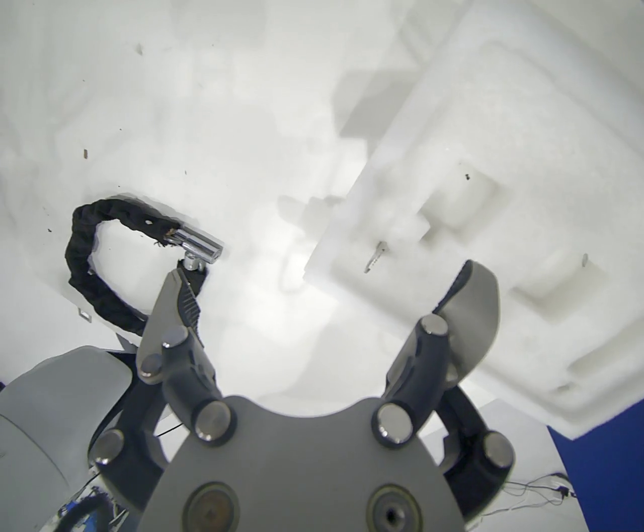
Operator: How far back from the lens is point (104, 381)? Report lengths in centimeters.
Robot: 45.6 centimetres.
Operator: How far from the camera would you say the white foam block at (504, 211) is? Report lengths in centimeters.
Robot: 14.2 centimetres.
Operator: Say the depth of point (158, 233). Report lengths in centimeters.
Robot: 23.6 centimetres.
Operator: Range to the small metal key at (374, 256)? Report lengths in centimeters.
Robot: 17.7 centimetres.
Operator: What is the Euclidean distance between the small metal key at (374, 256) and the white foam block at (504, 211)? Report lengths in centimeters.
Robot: 8.6 centimetres.
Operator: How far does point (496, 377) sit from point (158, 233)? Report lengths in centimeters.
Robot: 33.8 centimetres.
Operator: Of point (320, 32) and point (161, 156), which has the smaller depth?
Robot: Point (320, 32).
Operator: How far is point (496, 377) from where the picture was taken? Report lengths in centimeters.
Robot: 19.3 centimetres.
